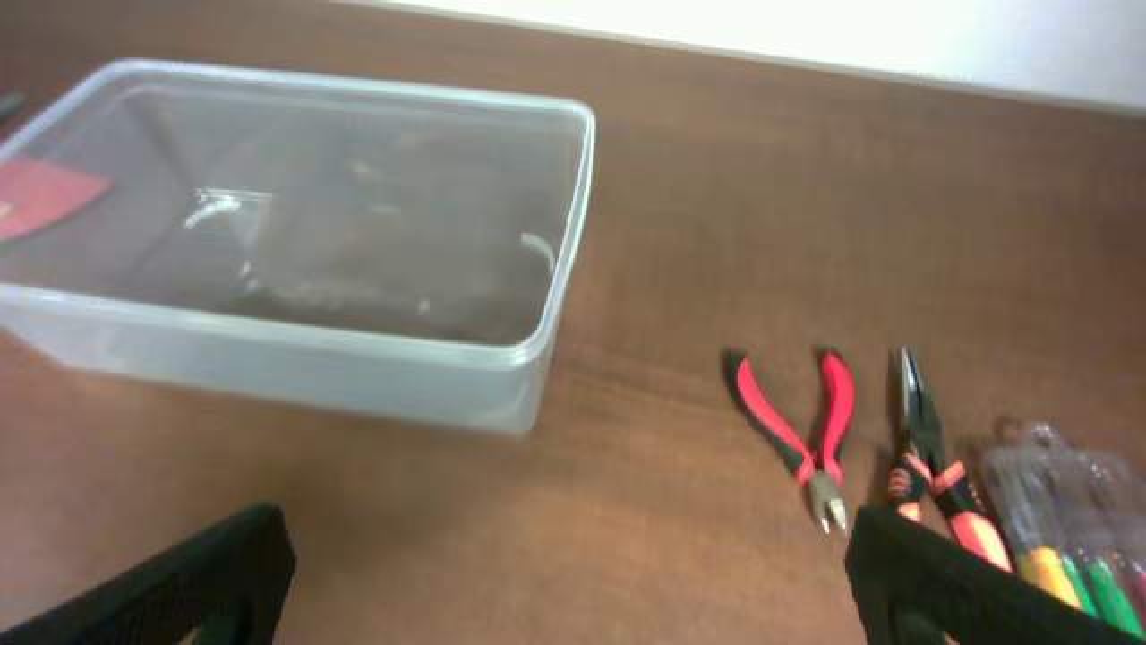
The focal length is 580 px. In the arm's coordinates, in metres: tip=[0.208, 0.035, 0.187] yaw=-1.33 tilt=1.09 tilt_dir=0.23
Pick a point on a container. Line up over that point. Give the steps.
Container: pixel (308, 251)
Where the gripper would land: below the picture
Error right in the picture ≈ -0.182 m
Error up in the picture ≈ 0.259 m
Picture right, in the arm's axes = (cos(yaw), sin(yaw)) = (cos(-1.33), sin(-1.33)) = (0.238, -0.971)
Picture up, in the arm's axes = (-sin(yaw), cos(yaw)) = (0.971, 0.238)
Move = error right * picture right + error up * picture up = -0.182 * (0.238, -0.971) + 0.259 * (0.971, 0.238) = (0.208, 0.238) m
Goal = tip + move = (0.208, 0.035) + (0.208, 0.238) = (0.416, 0.273) m
Distance to move = sqrt(0.208^2 + 0.238^2) = 0.316 m
Lined up to begin with (within 0.02 m)? 0.316 >= 0.02, so no
